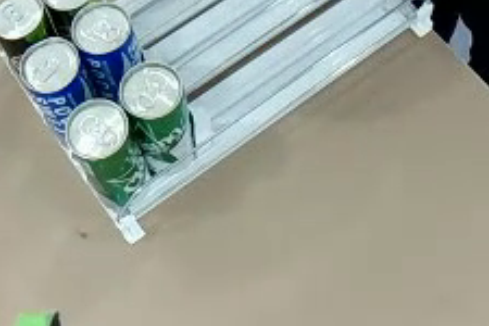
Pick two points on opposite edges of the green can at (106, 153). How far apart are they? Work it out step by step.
Real size ≈ 4.5 cm
Endpoints: (82, 165), (133, 140)
Size in the image = √((133 − 82)² + (165 − 140)²) = 57 px
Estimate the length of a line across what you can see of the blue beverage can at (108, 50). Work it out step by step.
Real size ≈ 4.8 cm
Endpoints: (83, 61), (135, 40)
Size in the image = √((135 − 83)² + (61 − 40)²) = 56 px
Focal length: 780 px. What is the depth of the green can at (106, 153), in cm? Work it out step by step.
Depth = focal length × real size ÷ size in the image = 780 × 4.5 ÷ 57 = 61.6 cm
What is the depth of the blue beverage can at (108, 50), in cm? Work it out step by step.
Depth = focal length × real size ÷ size in the image = 780 × 4.8 ÷ 56 = 66.9 cm
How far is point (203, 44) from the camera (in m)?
0.79
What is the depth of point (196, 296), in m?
0.70
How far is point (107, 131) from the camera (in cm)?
60.9
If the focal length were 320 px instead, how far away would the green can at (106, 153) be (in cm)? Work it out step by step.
Depth = focal length × real size ÷ size in the image = 320 × 4.5 ÷ 57 = 25.3 cm
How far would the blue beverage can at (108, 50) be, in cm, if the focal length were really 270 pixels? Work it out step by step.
Depth = focal length × real size ÷ size in the image = 270 × 4.8 ÷ 56 = 23.1 cm
